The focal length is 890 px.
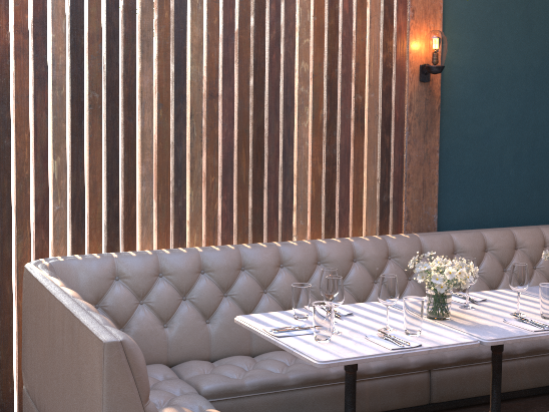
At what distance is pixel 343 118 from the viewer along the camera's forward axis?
533cm

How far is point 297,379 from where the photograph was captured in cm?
448

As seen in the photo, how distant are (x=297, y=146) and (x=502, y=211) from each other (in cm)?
164

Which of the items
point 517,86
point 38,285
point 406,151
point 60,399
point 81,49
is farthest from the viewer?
point 517,86

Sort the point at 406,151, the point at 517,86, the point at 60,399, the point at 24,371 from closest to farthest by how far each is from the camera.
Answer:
the point at 60,399 < the point at 24,371 < the point at 406,151 < the point at 517,86

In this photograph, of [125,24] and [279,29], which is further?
[279,29]

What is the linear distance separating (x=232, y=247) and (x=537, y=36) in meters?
2.62

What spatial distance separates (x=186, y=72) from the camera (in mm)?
4855

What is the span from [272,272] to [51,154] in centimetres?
137

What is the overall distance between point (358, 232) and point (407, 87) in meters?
0.94

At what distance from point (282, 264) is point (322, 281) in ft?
3.41

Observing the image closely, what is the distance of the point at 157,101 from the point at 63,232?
866 millimetres

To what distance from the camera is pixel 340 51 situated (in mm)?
5289

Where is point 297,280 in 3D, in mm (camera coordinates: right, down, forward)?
(125, 417, 5036)

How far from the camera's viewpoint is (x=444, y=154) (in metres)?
5.74

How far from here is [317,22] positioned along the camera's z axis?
5.18 m

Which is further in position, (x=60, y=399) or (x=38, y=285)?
(x=38, y=285)

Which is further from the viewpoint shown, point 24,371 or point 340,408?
point 340,408

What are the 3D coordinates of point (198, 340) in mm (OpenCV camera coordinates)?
(-401, 708, 4703)

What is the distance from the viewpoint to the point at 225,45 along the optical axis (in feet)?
16.2

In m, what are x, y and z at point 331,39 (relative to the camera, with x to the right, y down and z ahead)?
(0.33, -0.98, 5.23)

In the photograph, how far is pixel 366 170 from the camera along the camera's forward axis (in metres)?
5.45

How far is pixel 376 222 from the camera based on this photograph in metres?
5.51
